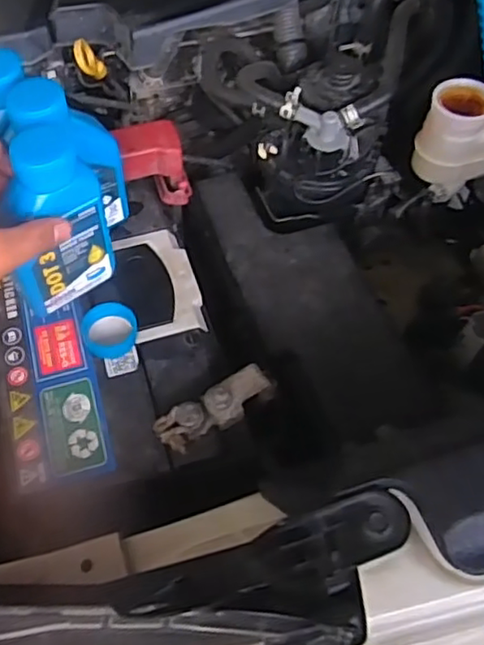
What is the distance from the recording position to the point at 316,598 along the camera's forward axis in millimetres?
302

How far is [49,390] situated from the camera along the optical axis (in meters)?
0.426

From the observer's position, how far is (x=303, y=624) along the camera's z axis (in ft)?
0.970

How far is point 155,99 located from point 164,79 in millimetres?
25

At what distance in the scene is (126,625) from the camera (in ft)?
0.988

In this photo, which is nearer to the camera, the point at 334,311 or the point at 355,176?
the point at 334,311

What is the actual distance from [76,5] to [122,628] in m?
0.529

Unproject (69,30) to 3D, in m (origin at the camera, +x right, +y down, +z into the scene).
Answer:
(-0.171, -0.289, 0.569)

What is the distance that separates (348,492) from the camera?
0.318 meters

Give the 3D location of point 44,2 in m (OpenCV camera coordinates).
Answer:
(-0.195, -0.315, 0.563)

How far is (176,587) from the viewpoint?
30.8 centimetres

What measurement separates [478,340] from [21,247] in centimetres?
35.5

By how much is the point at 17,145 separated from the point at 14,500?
0.222 meters

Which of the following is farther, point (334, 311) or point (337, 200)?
point (337, 200)

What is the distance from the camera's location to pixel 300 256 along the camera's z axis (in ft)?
1.720

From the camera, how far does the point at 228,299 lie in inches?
20.77

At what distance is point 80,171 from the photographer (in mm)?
389

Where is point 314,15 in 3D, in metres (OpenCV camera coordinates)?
(0.081, -0.364, 0.717)

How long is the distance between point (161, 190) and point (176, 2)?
178 millimetres

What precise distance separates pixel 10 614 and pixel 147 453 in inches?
5.12
